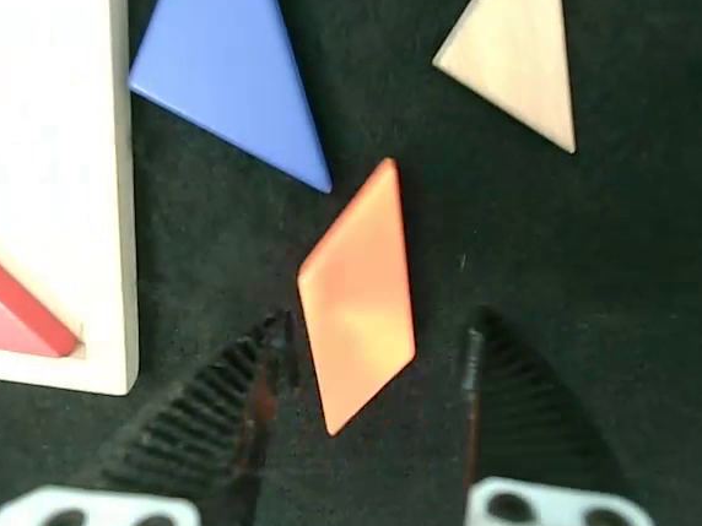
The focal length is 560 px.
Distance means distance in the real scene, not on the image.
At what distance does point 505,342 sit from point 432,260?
0.034 m

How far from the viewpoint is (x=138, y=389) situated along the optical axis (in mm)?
158

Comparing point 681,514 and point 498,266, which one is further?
point 681,514

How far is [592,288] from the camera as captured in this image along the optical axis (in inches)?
5.62

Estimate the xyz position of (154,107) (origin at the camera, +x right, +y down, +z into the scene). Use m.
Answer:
(-0.044, -0.035, 0.124)

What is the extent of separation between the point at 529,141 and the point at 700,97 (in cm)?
3.7

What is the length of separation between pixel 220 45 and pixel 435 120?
49mm

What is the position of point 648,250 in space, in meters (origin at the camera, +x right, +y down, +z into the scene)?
(0.073, -0.003, 0.138)

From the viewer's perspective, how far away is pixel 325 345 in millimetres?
137

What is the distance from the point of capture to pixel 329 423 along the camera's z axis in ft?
0.488

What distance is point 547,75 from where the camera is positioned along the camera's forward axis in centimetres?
11.2

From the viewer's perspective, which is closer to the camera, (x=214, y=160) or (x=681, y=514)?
(x=214, y=160)

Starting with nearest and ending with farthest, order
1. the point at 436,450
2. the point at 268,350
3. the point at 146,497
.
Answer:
1. the point at 146,497
2. the point at 268,350
3. the point at 436,450

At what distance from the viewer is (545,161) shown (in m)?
0.129

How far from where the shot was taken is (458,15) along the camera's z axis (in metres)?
0.116

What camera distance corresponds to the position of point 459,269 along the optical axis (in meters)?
0.141

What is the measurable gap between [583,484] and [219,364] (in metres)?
0.065

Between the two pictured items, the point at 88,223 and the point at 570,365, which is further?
the point at 570,365

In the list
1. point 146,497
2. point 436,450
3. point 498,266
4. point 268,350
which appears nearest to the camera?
point 146,497

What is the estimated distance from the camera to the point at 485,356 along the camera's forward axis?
10.8 cm

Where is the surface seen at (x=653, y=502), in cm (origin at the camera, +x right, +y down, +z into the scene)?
(9.2, 7.3, 17.4)

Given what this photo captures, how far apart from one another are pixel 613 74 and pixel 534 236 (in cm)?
3.9

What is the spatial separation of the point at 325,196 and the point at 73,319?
7.6 cm
